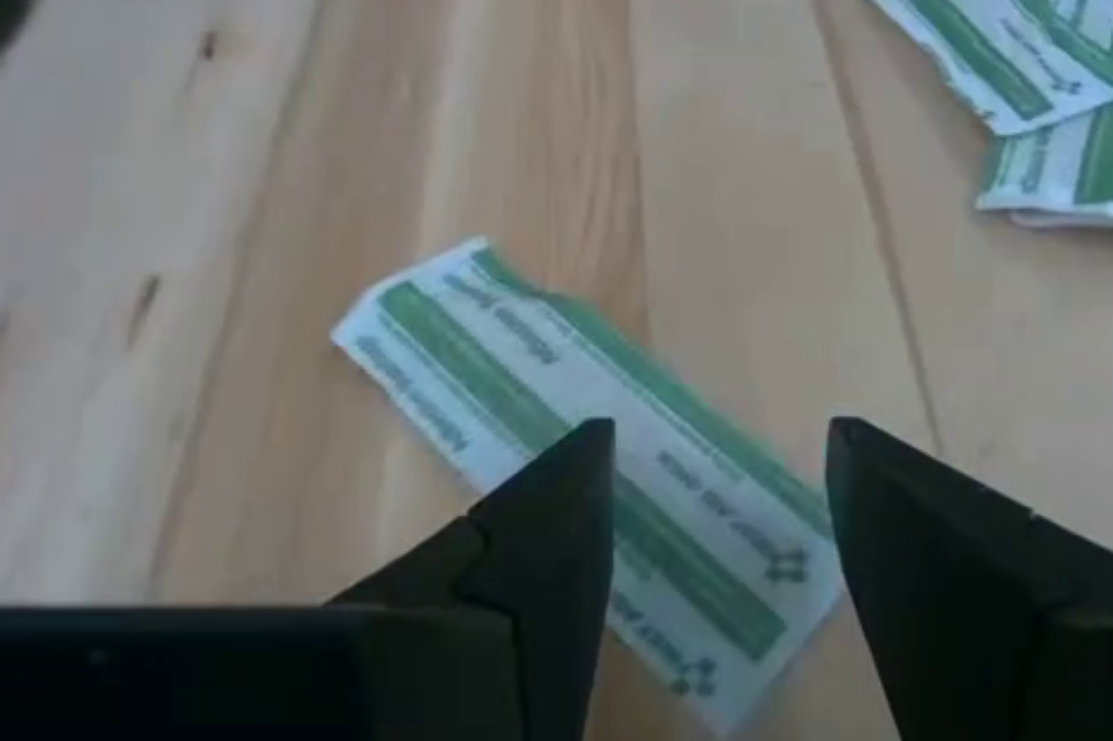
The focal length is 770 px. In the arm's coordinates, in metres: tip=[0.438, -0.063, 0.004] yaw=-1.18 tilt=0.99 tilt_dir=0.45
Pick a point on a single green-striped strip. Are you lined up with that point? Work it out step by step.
Single green-striped strip: at (664, 455)
Going straight down, the gripper lands at: (728, 490)
Offset right in the picture ≈ -0.010 m
Offset up in the picture ≈ 0.006 m
Picture right, in the arm's axes = (cos(yaw), sin(yaw)) = (cos(-1.18), sin(-1.18)) = (0.381, -0.925)
Picture up, in the arm's axes = (-sin(yaw), cos(yaw)) = (0.925, 0.381)
Move = offset right × picture right + offset up × picture up = -0.010 × (0.381, -0.925) + 0.006 × (0.925, 0.381) = (0.002, 0.012) m
New position = tip + move = (0.438, -0.063) + (0.002, 0.012) = (0.440, -0.051) m
Distance to move = √(0.002² + 0.012²) = 0.012 m
Lined up (within 0.02 m)? 0.012 < 0.02, so yes
